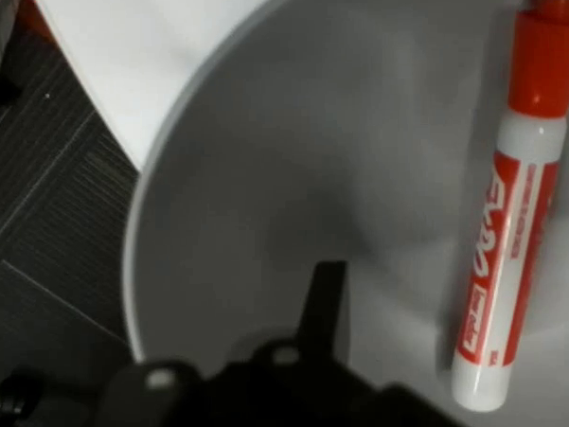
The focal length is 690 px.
[INFO] d(pixel (403, 52), the grey bowl seen at (264, 151)) (cm): 4.1
[INFO] distance to the grey bowl seen at (264, 151) minus distance to pixel (153, 169) (cm): 2.8
[INFO] distance camera to pixel (408, 33) (cm): 15.8
[INFO] pixel (190, 297) depth value (cm): 15.6
[INFO] pixel (449, 330) depth value (cm): 19.9
